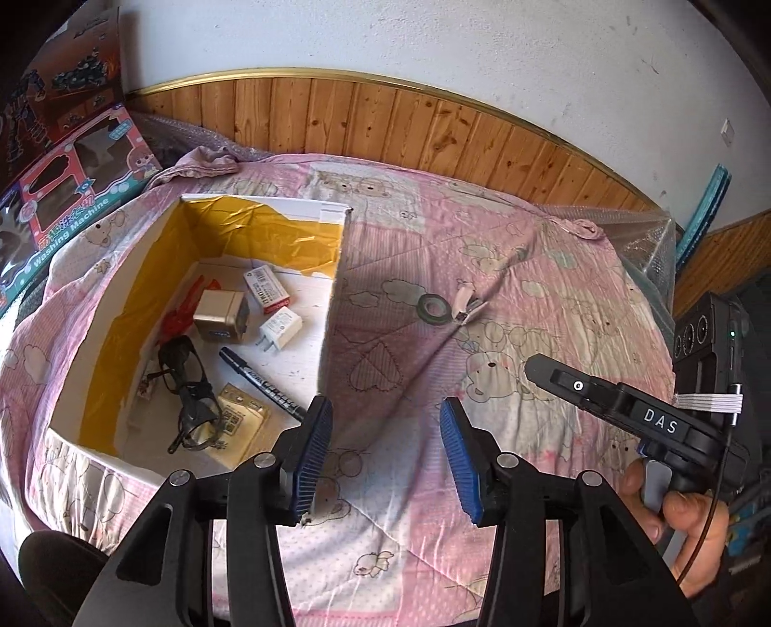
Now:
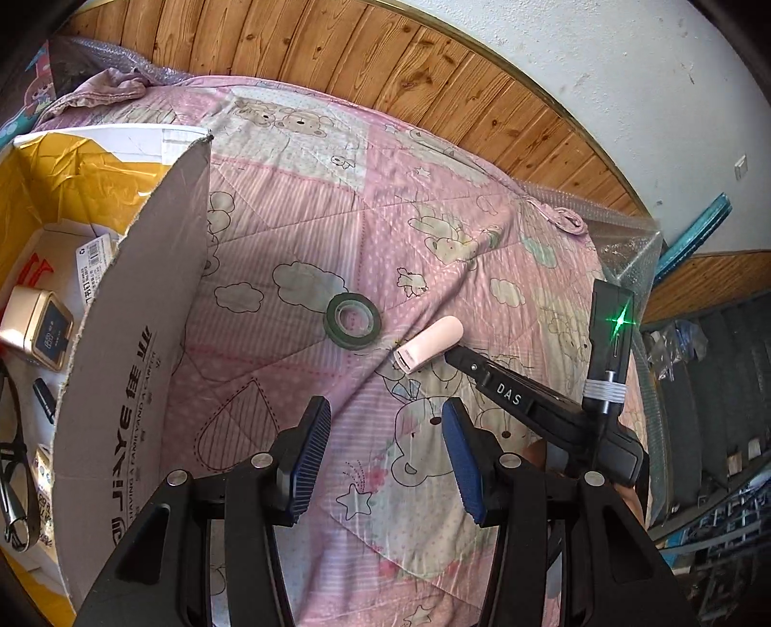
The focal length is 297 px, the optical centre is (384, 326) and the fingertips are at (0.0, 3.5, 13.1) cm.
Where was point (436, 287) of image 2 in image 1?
[482, 288]
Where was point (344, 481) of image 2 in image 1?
[439, 396]
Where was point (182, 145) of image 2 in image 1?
[337, 213]
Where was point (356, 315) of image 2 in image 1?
[435, 306]
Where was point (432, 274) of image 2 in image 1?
[478, 281]
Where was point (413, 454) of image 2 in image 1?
[479, 383]
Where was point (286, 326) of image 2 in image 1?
[395, 313]
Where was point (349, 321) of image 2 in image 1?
[432, 309]
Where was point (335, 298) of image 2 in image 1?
[421, 297]
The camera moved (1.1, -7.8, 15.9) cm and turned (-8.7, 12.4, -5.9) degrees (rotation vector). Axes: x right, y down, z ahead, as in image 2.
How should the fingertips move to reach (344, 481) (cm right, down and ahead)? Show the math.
Same point in image 1: (439, 396)
Lens distortion: too large to triangulate
Depth ≈ 18.9 cm
Right of the camera ≈ -2.9 cm
Down from the camera ≈ 11.0 cm
Offset = (right, down, depth) - fingertips = (-2.9, 11.0, 18.9) - (0.0, 3.5, 13.1) = (-2.9, 7.5, 5.8) cm
If I closed now, would that point be between the fingertips? no
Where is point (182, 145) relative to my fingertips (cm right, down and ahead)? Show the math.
Same point in image 1: (337, 213)
Lens distortion: too large to triangulate
Depth ≈ 11.6 cm
Right of the camera ≈ -11.6 cm
Down from the camera ≈ -10.4 cm
Offset = (right, down, depth) - fingertips = (-11.6, -10.4, 11.6) - (0.0, 3.5, 13.1) = (-11.6, -13.9, -1.5) cm
If I closed now, would that point be between the fingertips? no
